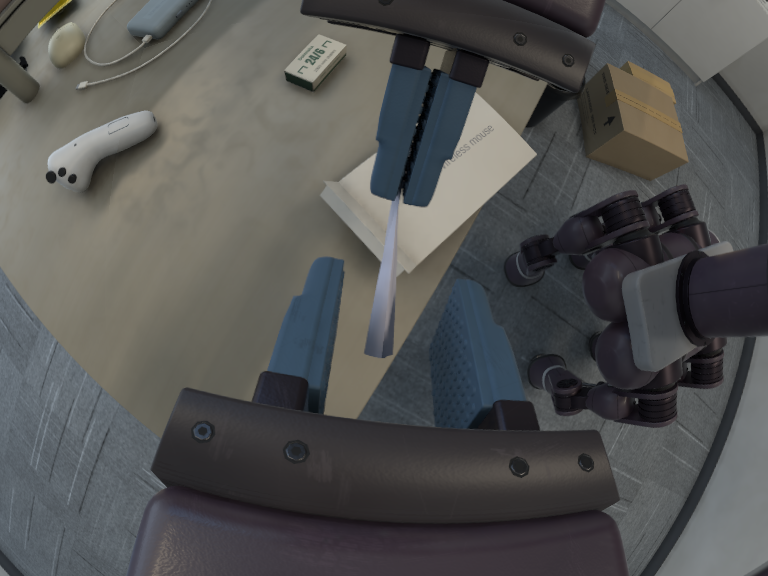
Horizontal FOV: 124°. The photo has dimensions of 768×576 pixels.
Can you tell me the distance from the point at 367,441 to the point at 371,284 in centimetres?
23.8

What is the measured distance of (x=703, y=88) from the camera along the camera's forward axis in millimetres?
1440

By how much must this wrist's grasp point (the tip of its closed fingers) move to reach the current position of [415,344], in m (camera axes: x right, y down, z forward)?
(0.091, 0.161, 0.919)

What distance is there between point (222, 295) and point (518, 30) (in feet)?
0.92

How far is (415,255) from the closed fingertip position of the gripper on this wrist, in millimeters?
150

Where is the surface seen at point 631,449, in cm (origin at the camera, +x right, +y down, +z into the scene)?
(101.2, 66.0, 110.1)

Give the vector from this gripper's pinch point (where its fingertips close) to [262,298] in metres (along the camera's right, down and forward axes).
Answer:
(-0.105, 0.001, 0.155)

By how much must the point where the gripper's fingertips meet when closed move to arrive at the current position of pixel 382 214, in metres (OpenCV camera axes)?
(-0.004, -0.066, 0.145)

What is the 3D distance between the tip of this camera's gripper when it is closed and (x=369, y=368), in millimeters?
170

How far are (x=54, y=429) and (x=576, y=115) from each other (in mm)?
2453

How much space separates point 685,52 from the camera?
1274 millimetres

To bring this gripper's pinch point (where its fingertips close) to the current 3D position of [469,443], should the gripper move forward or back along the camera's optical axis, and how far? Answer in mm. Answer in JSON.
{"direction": "back", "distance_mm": 67}

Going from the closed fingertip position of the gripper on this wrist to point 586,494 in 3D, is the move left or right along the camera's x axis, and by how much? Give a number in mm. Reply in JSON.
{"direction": "right", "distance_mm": 39}

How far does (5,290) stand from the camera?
2.884 ft

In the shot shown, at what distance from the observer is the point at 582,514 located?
0.179 ft

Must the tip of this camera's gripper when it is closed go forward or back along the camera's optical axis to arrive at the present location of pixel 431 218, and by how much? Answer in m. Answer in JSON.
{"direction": "forward", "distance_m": 0.149}

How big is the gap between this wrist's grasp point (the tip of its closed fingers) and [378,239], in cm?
12.6

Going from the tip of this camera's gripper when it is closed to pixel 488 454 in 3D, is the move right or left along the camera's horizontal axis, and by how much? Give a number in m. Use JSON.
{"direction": "right", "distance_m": 0.018}

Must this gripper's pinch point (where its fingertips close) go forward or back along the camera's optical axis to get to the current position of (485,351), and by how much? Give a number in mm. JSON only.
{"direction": "back", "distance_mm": 37}

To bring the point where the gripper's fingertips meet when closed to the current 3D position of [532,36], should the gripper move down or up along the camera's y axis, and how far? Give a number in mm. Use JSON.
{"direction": "up", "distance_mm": 87}
